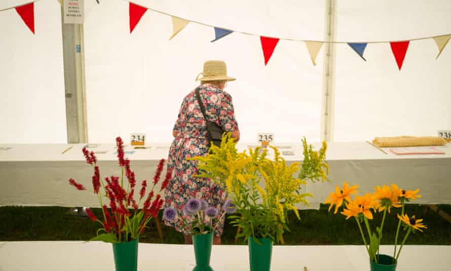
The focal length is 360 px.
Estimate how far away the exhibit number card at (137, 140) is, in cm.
273.8
